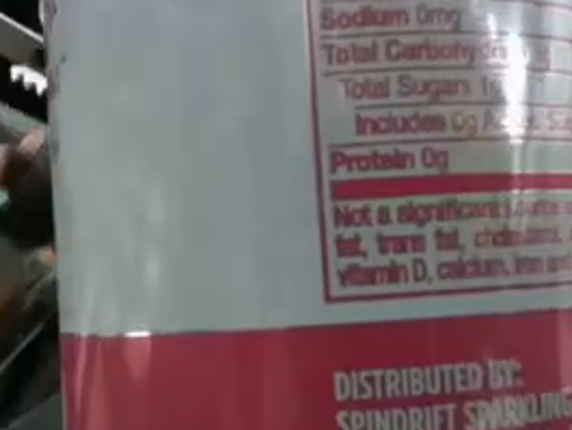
How far into the scene is point 188,44, counting from the camera?

Roughly 2.6in.

Say the depth of point 324,160.

Roughly 2.5in.

I want to know how far point 370,269 is from the camera.

Roughly 2.4in.

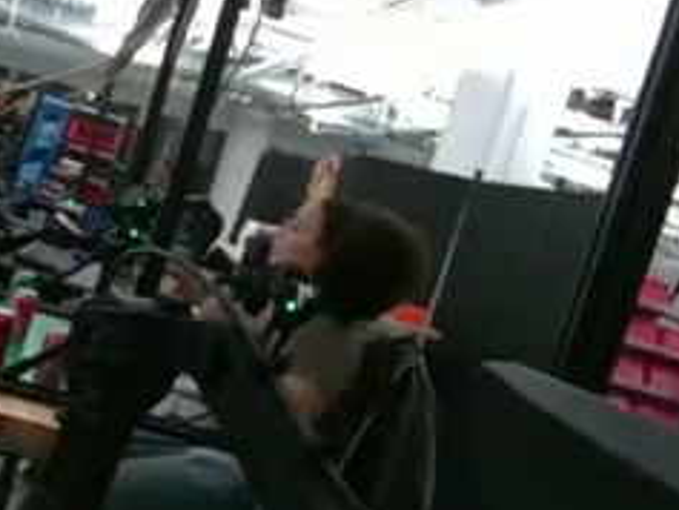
How far into the scene is point 379,18, counting from the camera?

Roughly 224.4in.

Say the depth of point 411,78.

Roughly 226.3in.

I want to know how far point 396,411 is from the camera.

Roughly 82.9in.

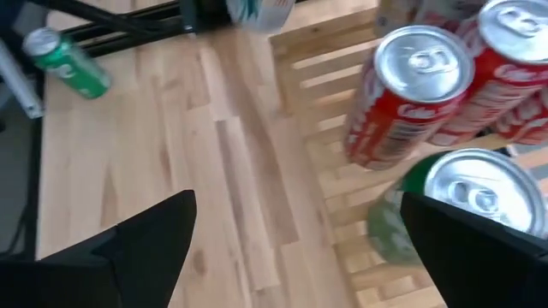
How far into the scene is point 348,141, counting from the camera?

Roughly 9.6in.

Say the depth of point 294,65.

Roughly 12.6in.

I want to know how far point 151,217 is from the camera.

Roughly 3.1in.

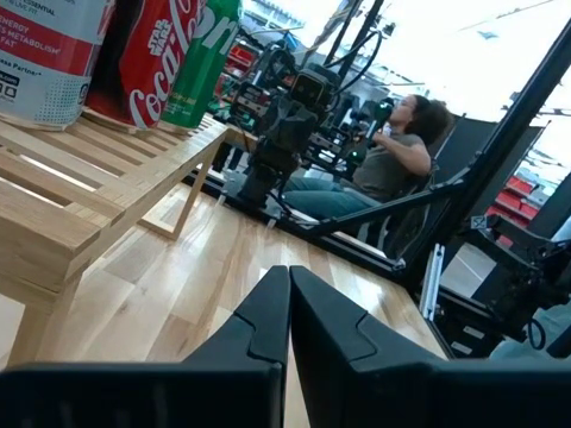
How far into the scene is point 206,49, counting from the camera?

Roughly 11.4in.

Say the depth of point 232,271.

Roughly 20.2in.

I want to know how far point 180,281 is from the camera.

Roughly 17.1in.

